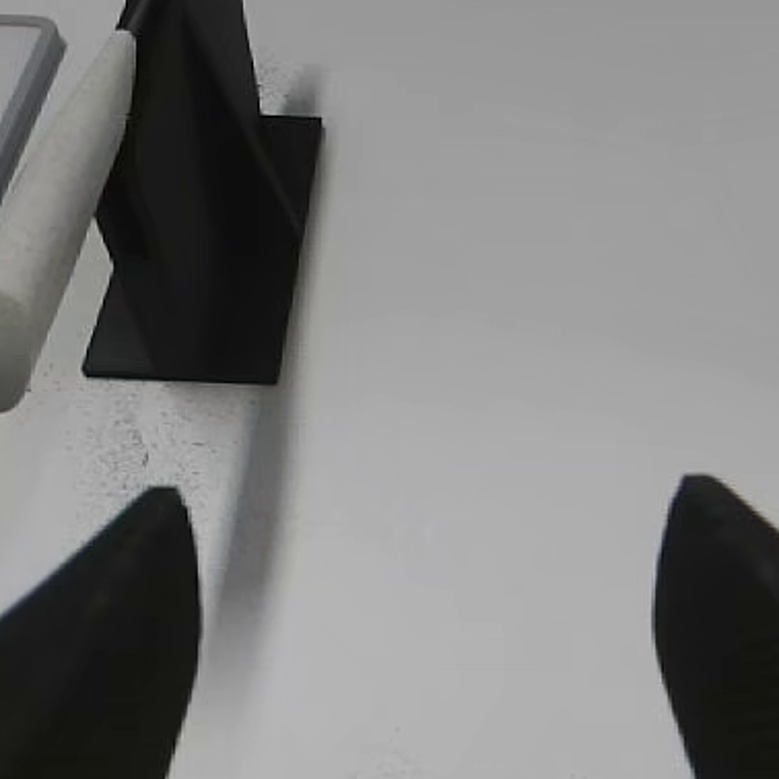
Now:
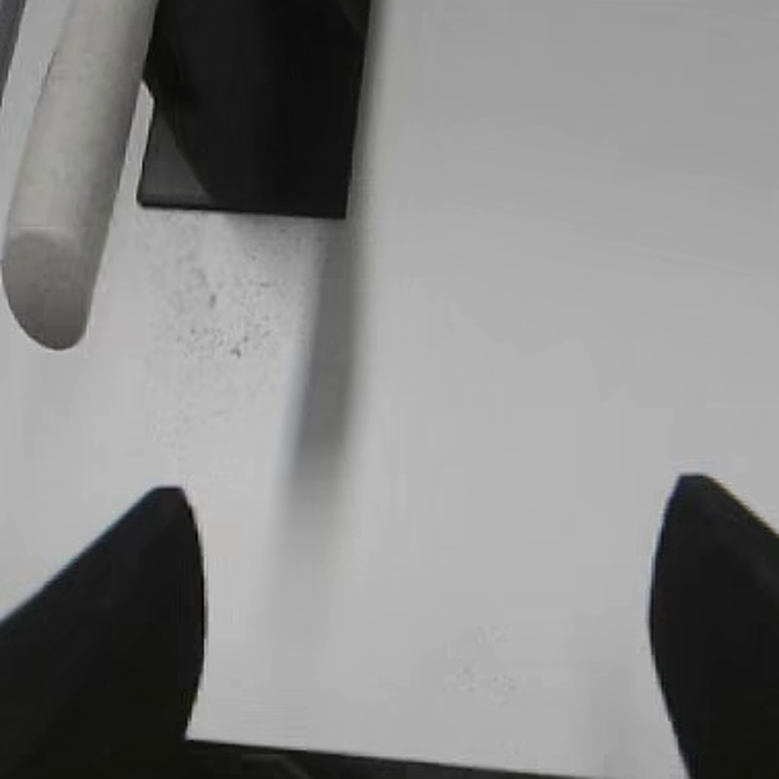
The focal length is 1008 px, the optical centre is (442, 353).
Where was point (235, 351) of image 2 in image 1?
hidden
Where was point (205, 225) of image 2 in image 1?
[143, 392]
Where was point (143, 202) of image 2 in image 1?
[87, 373]
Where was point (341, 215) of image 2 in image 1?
[274, 380]
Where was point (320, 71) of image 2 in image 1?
[261, 263]
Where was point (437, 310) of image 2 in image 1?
[362, 462]
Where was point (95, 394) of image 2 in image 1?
[21, 543]
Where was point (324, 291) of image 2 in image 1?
[255, 447]
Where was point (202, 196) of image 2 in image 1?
[145, 365]
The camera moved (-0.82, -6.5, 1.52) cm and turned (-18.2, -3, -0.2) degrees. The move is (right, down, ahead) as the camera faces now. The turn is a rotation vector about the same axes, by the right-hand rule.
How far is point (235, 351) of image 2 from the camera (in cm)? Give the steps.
Match in image 1: hidden, so can't triangulate
Estimated depth ≈ 36.0 cm
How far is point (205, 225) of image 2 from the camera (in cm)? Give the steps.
Match in image 1: (143, 392)
Lens distortion: small
With the camera's turn undone = (143, 392) rotated by (18.2, 3, 0.2) degrees = (190, 65)
Disparity in y = 65 − 225 = -160 px
Pixels from centre = 65 − 353 = -288 px
Depth = (focal length × move down − pixels from centre × move ahead) / disparity = (1008 × (-6.5) − (-288) × 1.52) / (-160) = (-6552 − (-437.76)) / (-160) = -6114.24 / (-160) = 38.2 cm
